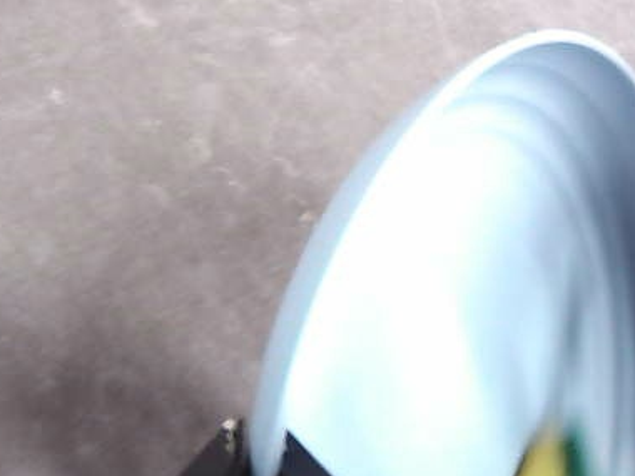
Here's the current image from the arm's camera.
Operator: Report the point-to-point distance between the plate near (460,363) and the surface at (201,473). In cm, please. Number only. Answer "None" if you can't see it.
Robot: 9.1
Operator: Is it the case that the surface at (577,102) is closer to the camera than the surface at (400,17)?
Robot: yes
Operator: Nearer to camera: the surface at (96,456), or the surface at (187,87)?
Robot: surface at (96,456)
